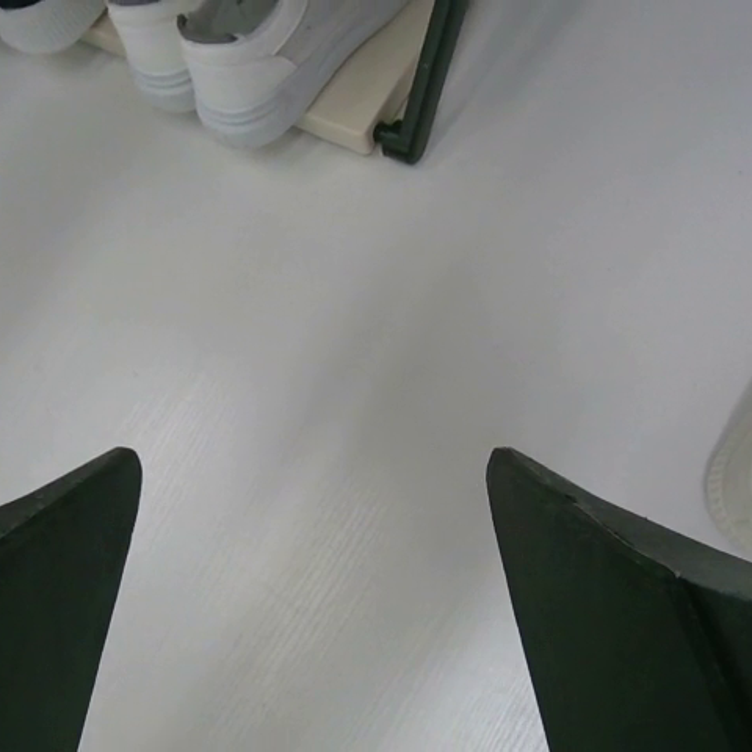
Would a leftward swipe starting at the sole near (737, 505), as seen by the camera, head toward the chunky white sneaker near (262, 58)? yes
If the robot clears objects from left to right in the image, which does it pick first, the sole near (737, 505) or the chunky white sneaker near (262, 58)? the chunky white sneaker
